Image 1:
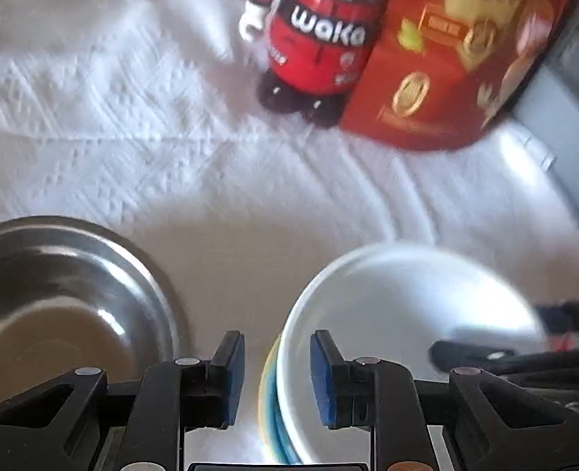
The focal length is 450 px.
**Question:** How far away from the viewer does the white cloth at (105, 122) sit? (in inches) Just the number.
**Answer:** 14.9

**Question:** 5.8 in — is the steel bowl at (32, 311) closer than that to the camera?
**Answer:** No.

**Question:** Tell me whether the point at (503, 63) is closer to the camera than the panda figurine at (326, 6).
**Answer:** No.

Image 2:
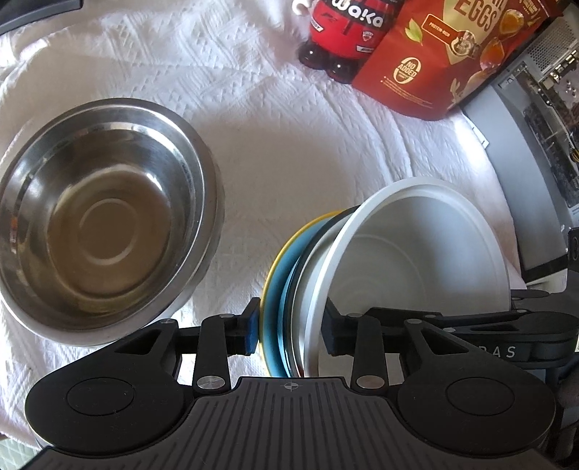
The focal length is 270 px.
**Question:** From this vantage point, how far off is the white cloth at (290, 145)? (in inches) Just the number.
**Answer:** 10.5

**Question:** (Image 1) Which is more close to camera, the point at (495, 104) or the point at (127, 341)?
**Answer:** point at (127, 341)

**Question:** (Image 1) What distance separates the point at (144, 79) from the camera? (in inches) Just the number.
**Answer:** 15.6

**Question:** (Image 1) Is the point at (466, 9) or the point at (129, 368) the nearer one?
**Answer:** point at (129, 368)

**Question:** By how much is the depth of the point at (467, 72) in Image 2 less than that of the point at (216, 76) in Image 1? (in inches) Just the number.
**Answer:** 6.0

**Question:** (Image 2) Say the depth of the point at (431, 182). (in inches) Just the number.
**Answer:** 5.0

